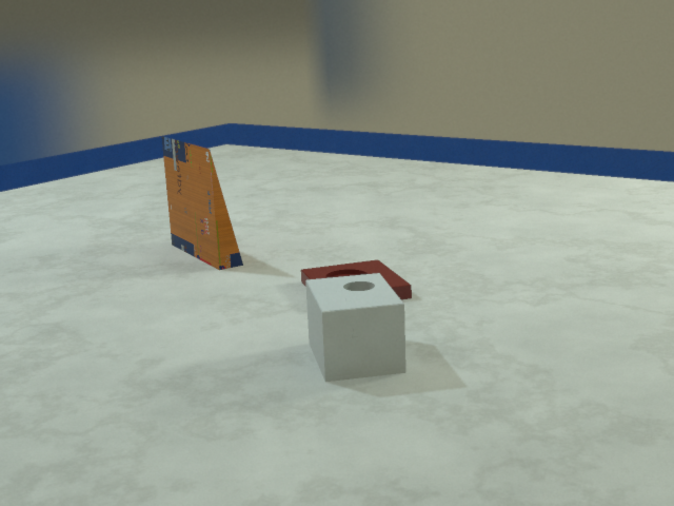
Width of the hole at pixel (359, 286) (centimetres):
1.9 centimetres
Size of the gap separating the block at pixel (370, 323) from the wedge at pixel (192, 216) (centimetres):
18.5 centimetres
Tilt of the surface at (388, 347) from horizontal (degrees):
90°
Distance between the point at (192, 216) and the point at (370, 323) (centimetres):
29.8 centimetres
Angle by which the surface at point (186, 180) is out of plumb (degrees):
0°
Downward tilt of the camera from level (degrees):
16°
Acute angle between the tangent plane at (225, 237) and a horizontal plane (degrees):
90°
